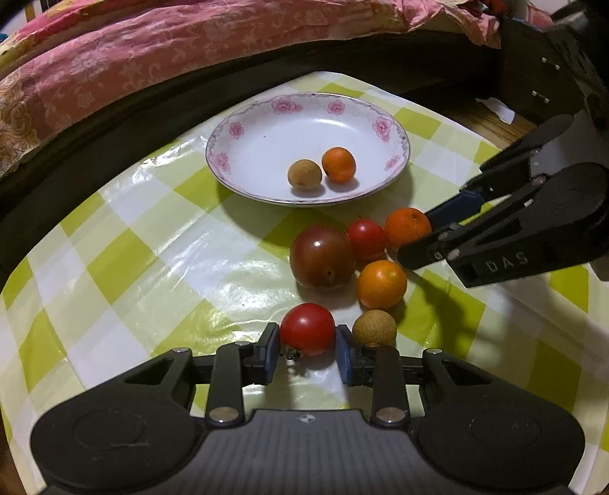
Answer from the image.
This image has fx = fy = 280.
> Find the depth of point (520,350). [cm] Answer in JSON.
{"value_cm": 15.1}
> Find the depth of point (368,228). [cm] Answer in JSON.
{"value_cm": 18.4}
> Find the depth of point (279,316). [cm] Answer in JSON.
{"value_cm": 17.5}
> Find the depth of point (327,84). [cm] Answer in JSON.
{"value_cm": 34.8}
> Find the depth of point (225,129). [cm] Answer in JSON.
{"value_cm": 24.9}
